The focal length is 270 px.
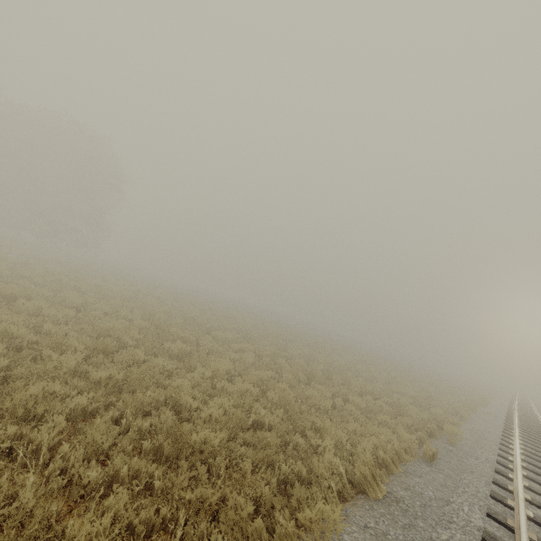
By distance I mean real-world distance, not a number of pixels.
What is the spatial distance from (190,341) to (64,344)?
200 inches

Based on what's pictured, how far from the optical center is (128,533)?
3289 mm

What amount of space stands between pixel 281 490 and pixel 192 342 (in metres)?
7.64

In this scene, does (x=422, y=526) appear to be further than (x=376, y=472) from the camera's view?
No

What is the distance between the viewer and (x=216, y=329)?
1630 centimetres

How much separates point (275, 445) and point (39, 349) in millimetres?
6047

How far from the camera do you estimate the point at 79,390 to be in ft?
17.6

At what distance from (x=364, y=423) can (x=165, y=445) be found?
617 cm

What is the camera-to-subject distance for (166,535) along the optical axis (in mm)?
3443

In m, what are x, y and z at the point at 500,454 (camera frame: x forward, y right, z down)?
(8.92, 7.60, 6.06)

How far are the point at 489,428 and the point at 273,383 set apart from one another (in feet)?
39.0

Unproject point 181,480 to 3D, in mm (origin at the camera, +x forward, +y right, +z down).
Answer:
(3729, -1229, 2895)

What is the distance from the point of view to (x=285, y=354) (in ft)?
51.3

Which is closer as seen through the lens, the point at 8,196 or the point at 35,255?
the point at 35,255

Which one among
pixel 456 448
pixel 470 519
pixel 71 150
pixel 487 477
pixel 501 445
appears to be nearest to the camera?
pixel 470 519

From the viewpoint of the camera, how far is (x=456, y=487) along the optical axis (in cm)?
605

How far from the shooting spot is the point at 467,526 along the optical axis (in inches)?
178

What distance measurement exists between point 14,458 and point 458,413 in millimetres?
17949

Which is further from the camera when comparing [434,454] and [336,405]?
[336,405]

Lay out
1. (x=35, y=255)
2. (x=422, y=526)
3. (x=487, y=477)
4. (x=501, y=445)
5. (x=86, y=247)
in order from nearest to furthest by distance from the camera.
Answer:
(x=422, y=526)
(x=487, y=477)
(x=501, y=445)
(x=35, y=255)
(x=86, y=247)

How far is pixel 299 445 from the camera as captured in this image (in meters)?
6.28
